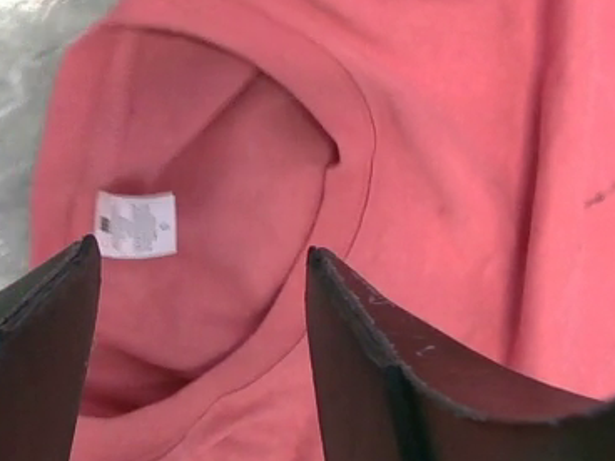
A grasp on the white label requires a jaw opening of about 1.2 inches.
